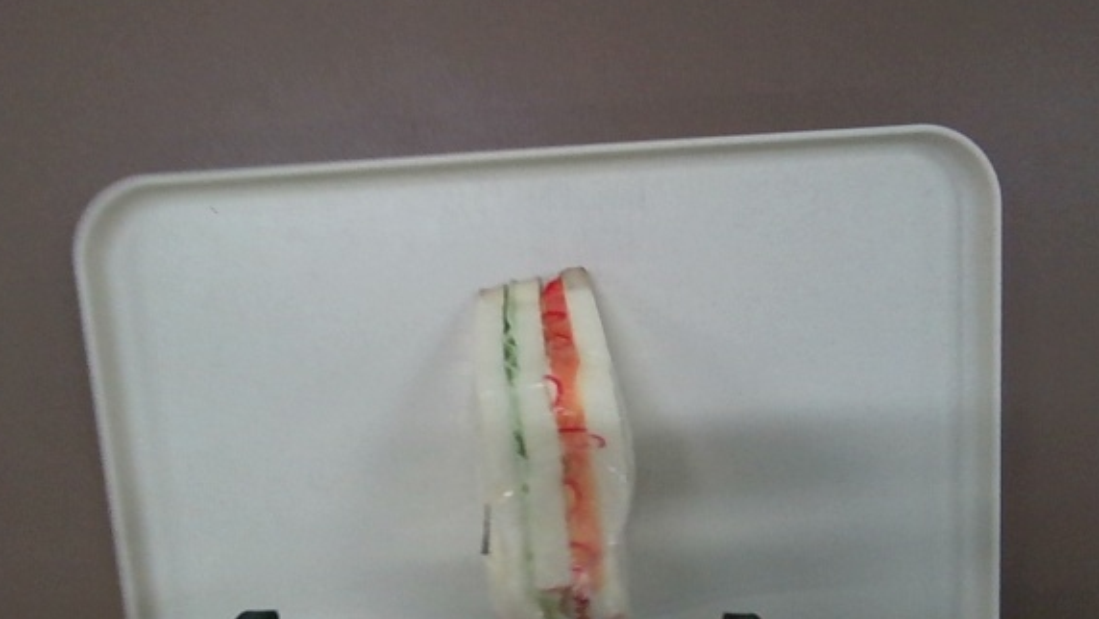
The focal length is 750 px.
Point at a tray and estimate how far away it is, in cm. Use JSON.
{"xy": [291, 298], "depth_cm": 31.4}
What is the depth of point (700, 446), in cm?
32.6
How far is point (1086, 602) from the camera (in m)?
0.34
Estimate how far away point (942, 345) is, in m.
0.32
